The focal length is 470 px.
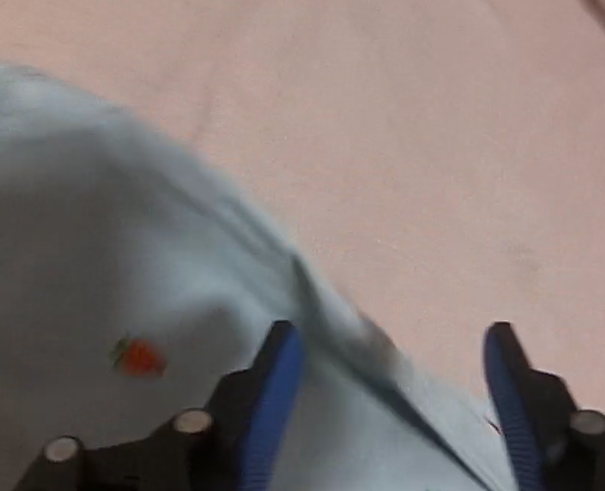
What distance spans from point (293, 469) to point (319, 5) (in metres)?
0.22

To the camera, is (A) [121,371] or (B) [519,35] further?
(B) [519,35]

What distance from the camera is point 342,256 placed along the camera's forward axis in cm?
20.0

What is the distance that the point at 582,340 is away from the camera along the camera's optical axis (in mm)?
277

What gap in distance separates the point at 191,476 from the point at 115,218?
10.9 cm

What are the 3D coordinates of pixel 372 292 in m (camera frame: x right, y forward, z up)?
(0.030, 0.203, -0.021)

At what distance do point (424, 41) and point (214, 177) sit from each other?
0.16m

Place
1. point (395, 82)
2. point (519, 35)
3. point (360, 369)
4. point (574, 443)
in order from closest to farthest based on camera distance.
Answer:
point (574, 443)
point (360, 369)
point (395, 82)
point (519, 35)

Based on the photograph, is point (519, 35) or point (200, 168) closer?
point (200, 168)

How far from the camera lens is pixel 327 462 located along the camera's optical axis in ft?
0.57

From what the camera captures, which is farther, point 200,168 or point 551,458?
point 200,168

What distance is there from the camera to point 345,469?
0.18 meters

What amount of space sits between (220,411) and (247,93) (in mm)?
141

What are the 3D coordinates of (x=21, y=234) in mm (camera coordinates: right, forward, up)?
(-99, 141, 2)

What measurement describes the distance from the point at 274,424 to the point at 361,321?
0.336 feet

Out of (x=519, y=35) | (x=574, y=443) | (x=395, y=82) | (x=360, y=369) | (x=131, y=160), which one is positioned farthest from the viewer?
(x=519, y=35)

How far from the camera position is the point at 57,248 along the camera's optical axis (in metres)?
0.15

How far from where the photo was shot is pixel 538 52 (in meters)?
0.32

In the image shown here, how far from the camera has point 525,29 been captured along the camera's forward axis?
0.31 metres

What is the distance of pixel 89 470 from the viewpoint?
7.4cm

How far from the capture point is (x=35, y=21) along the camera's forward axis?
0.15 m

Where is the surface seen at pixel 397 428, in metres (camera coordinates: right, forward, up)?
(0.039, 0.192, -0.082)

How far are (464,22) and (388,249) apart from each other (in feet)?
0.58
